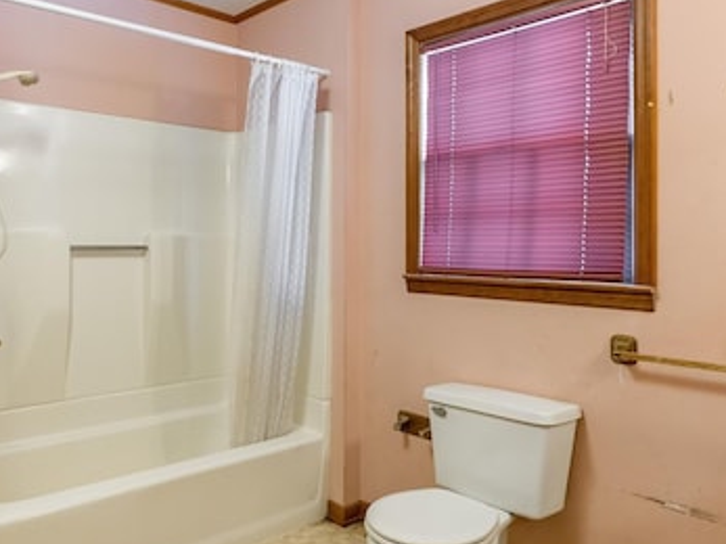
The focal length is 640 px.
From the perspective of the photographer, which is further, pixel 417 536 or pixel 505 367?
pixel 505 367

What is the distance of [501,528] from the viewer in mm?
1954

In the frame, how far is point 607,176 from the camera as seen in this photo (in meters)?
2.04

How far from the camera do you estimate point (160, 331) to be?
9.18 ft

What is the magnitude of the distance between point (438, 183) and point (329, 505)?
4.55 feet

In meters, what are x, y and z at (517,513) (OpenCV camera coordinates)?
(0.45, 0.72, 2.03)

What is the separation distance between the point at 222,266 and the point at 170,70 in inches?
37.2

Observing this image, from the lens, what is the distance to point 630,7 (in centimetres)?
196

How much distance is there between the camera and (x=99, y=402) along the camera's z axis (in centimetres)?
260

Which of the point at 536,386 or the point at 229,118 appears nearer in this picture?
the point at 536,386

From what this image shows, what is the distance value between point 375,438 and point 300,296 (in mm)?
659

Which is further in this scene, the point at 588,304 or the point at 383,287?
the point at 383,287

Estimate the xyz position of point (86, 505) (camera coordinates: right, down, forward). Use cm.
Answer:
(-85, 71, 191)

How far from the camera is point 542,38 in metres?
2.15

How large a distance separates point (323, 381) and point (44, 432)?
3.70 ft

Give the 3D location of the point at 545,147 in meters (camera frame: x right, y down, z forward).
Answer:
(0.58, -0.41, 2.15)

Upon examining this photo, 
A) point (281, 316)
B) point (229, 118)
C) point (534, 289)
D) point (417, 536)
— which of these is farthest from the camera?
point (229, 118)

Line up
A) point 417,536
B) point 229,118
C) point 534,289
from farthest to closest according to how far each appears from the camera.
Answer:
point 229,118
point 534,289
point 417,536

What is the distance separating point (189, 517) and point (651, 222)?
5.71ft

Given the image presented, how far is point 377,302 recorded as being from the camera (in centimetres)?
266

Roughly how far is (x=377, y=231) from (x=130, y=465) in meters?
1.42

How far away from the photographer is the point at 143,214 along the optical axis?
272 centimetres

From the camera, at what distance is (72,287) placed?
8.24 feet
